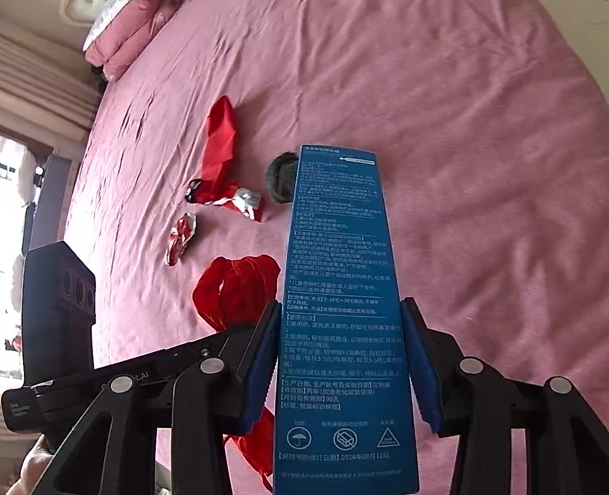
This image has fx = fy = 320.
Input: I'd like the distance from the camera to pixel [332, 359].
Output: 4.1 inches
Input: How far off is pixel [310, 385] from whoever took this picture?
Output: 3.9 inches
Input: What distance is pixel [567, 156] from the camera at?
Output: 8.1 inches
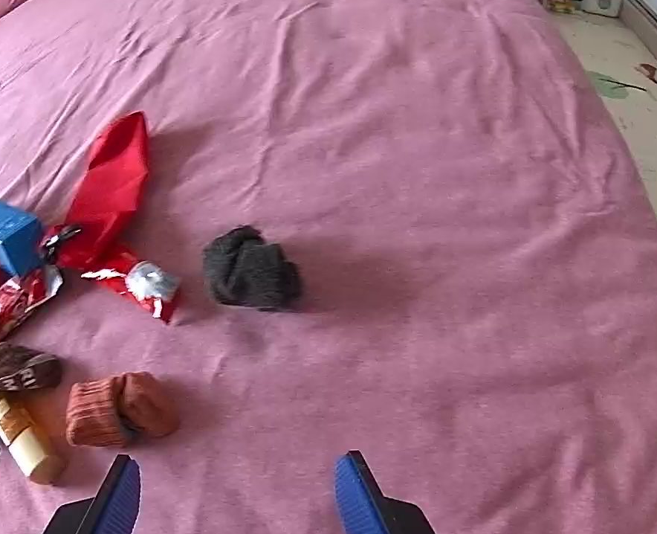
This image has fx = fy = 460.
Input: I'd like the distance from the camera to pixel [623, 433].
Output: 10.0 inches
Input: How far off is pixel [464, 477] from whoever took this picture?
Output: 9.9 inches
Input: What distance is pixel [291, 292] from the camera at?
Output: 11.9 inches
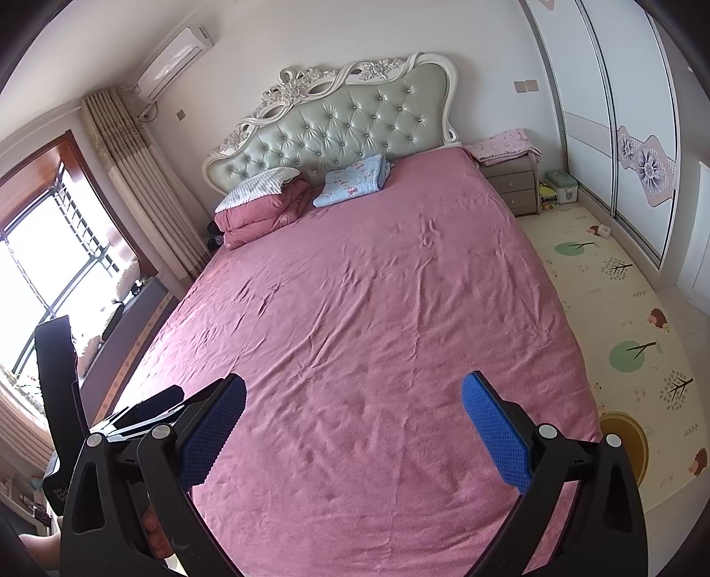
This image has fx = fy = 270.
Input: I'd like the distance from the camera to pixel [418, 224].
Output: 40.4 inches
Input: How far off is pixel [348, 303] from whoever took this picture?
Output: 33.4 inches
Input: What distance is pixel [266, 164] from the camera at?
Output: 75.2 inches
